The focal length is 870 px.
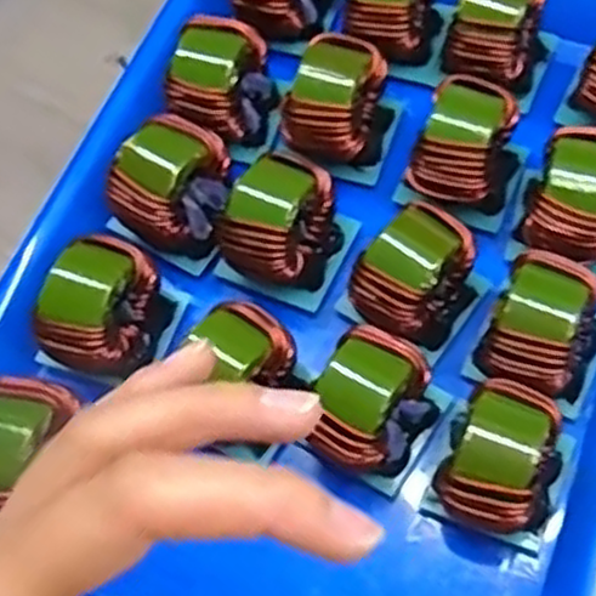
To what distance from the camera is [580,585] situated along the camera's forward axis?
0.908 feet

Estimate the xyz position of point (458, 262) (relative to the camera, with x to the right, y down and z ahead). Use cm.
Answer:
(6.0, -1.3, 31.8)

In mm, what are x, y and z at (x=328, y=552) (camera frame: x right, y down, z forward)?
(6, 48, 164)

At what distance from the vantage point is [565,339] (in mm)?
290

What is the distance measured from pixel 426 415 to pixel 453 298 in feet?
0.158

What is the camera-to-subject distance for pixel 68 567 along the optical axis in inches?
6.47

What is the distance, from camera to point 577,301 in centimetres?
29.4

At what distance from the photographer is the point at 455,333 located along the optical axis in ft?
1.119

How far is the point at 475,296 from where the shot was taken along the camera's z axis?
344mm

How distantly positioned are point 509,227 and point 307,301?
0.089 meters

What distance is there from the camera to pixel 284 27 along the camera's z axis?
1.308ft

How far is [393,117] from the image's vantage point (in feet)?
1.280

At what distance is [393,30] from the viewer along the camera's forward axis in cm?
37.5

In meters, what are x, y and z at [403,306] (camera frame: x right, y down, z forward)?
(0.039, 0.003, 0.313)
